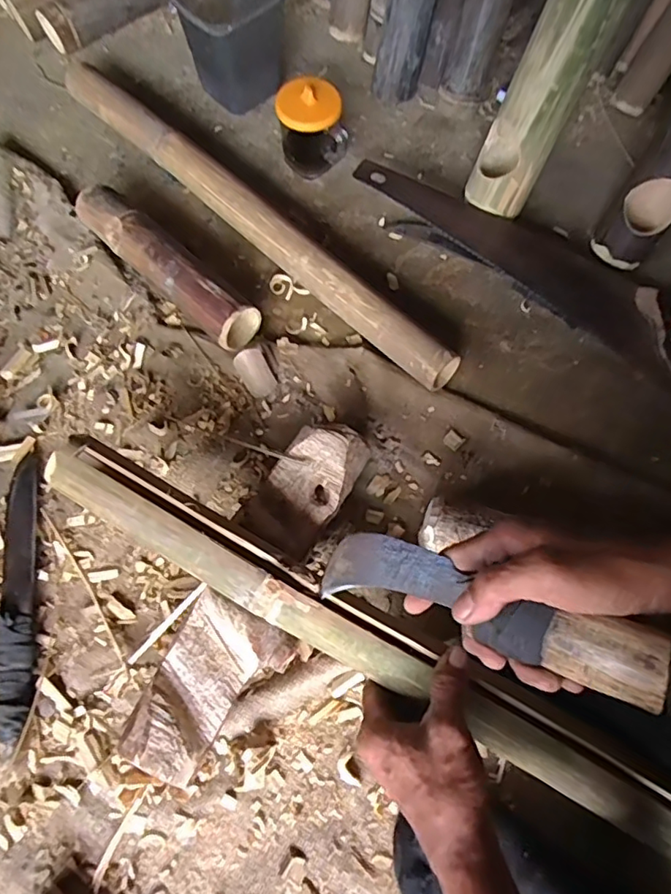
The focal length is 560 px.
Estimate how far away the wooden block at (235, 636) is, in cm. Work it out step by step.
Edges: (351, 431), (164, 783)
True span ≈ 36.2 cm
Span in pixels = √((351 − 164)² + (783 − 431)²) = 399 px
Distance from the camera = focal length × true span ÷ span in pixels = 560 × 36.2 ÷ 399 = 50.8 cm
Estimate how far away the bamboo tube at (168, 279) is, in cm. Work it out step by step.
Edges: (80, 193), (252, 340)
True span ≈ 26.2 cm
Span in pixels = √((252 − 80)² + (340 − 193)²) = 226 px
Distance from the camera = focal length × true span ÷ span in pixels = 560 × 26.2 ÷ 226 = 64.9 cm
